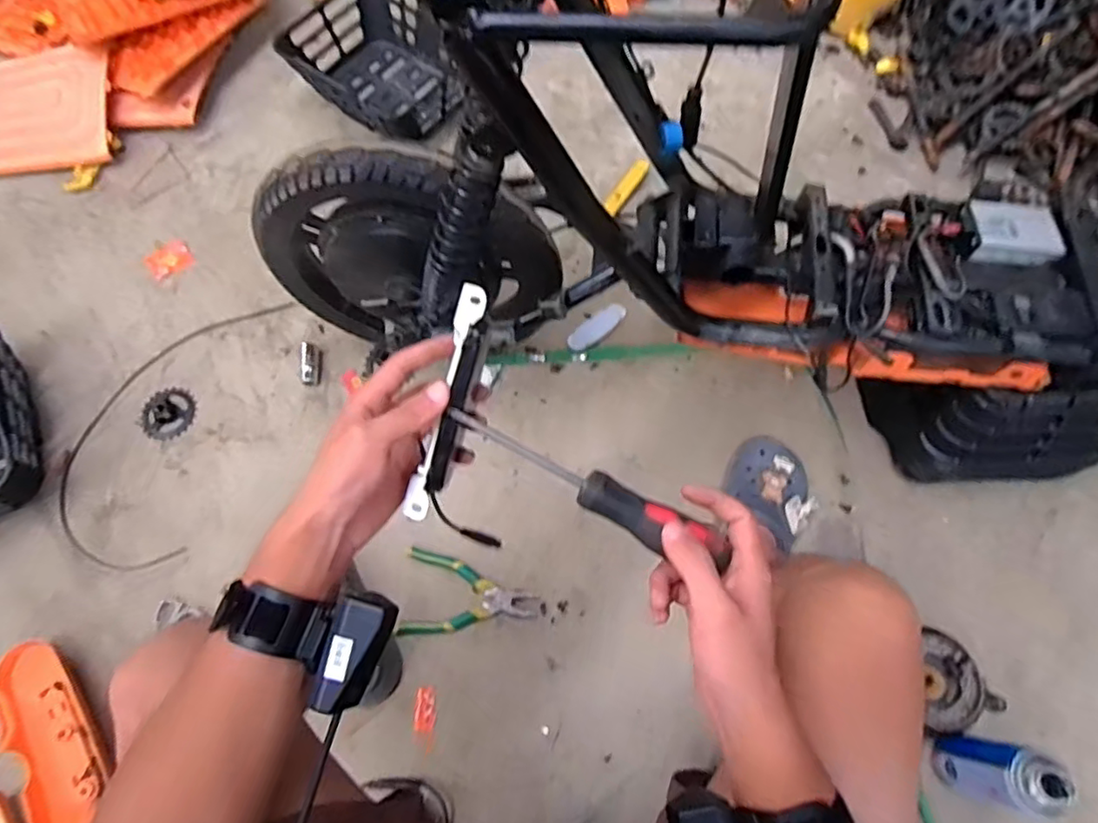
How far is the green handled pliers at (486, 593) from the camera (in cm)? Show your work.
Edge pixels: (396, 634), (545, 605)
Physical size parallel to the image plane ≈ 20.9 cm
Size in the image = √((545 − 396)² + (634 − 605)²) = 152 px
Focal length ≈ 630 px
Depth = focal length × physical size / size in the image = 630 × 20.9 / 152 = 86.6 cm
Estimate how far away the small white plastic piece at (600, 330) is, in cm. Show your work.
Edge pixels: (571, 350), (621, 305)
Physical size parallel to the image plane ≈ 10.8 cm
Size in the image = √((621 − 571)² + (350 − 305)²) = 67 px
Depth = focal length × physical size / size in the image = 630 × 10.8 / 67 = 101.6 cm
